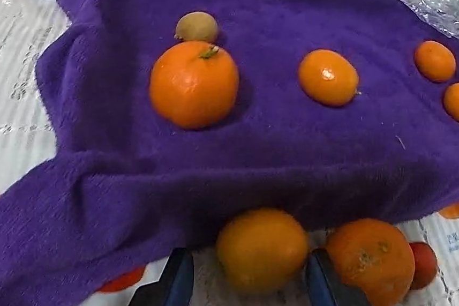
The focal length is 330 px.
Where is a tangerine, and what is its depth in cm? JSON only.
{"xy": [194, 78], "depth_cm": 13.5}
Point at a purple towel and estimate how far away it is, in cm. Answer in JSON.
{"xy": [131, 187], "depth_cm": 9.8}
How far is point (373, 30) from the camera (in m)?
0.278
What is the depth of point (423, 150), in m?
0.197
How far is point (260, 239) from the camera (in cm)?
10.7
